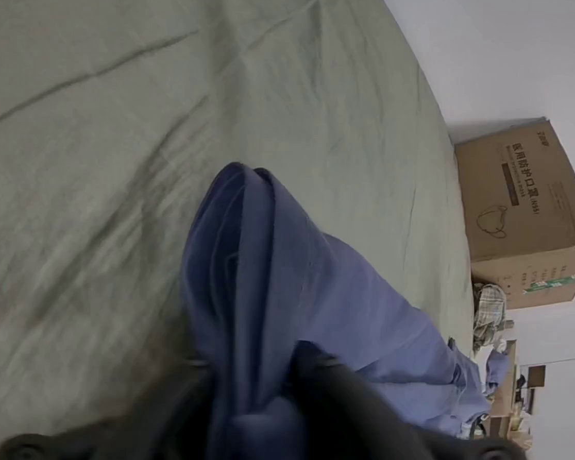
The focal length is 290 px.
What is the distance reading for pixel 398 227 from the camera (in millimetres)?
293

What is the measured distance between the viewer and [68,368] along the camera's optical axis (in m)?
0.062

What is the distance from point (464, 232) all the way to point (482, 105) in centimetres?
54.7

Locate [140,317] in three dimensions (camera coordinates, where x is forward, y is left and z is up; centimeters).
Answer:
(8.4, 4.7, -2.9)

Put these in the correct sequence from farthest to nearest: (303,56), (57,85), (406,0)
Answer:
(406,0)
(303,56)
(57,85)

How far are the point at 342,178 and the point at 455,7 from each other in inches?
39.14

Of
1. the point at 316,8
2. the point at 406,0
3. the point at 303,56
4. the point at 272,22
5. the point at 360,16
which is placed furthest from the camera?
the point at 406,0

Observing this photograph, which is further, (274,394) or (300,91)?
(300,91)

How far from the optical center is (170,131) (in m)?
0.103

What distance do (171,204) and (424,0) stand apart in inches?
42.65

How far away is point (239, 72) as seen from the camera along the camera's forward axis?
0.456 ft

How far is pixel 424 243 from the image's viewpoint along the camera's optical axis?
14.90 inches

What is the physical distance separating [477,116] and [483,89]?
5.26 inches

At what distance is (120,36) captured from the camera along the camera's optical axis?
0.286 ft

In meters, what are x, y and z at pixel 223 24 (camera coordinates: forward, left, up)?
(0.134, 0.034, 0.115)

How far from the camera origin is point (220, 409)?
73 mm

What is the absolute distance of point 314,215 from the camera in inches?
6.92

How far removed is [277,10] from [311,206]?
157 millimetres

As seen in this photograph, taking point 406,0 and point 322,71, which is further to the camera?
point 406,0

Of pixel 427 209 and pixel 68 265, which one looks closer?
pixel 68 265

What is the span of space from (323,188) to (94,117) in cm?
14.1

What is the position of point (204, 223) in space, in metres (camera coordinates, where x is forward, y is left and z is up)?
(0.102, 0.030, 0.002)

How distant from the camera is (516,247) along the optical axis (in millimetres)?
788
